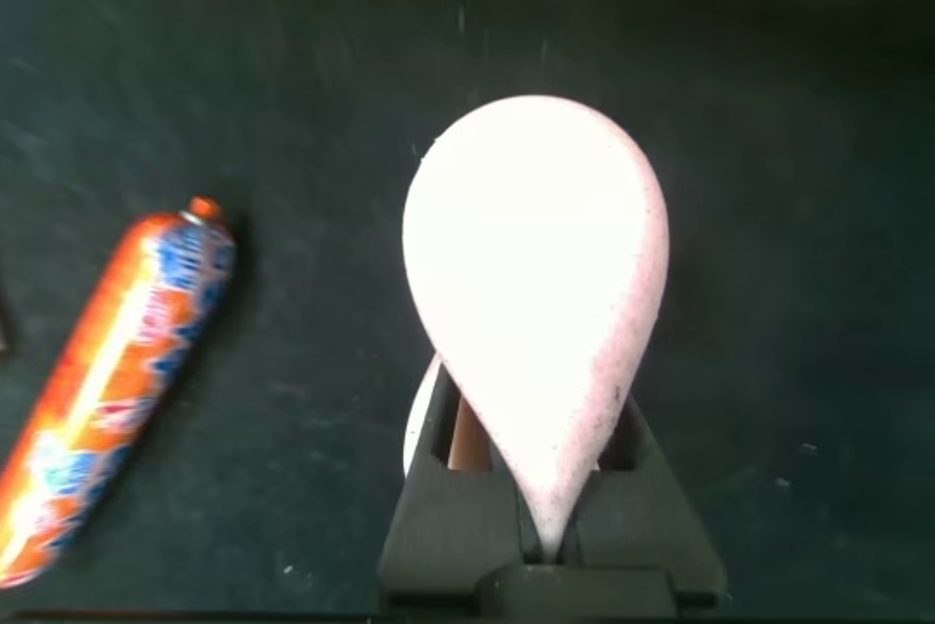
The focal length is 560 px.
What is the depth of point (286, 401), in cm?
19.4
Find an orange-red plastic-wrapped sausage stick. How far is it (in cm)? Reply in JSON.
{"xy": [160, 288], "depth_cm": 15.9}
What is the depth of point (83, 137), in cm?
17.3
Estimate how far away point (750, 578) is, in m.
0.19
